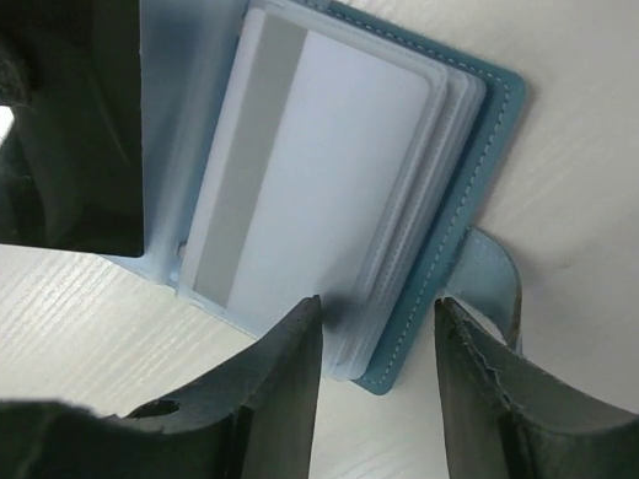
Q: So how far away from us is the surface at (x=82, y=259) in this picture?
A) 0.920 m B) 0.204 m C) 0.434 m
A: B)
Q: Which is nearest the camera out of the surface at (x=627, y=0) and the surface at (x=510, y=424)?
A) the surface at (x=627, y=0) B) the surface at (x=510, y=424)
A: B)
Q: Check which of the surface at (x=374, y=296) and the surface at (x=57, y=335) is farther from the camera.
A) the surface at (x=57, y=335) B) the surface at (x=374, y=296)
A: A)
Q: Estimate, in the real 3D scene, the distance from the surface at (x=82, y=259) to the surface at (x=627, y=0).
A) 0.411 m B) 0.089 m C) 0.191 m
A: C)
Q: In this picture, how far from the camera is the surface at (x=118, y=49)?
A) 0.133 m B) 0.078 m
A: A)
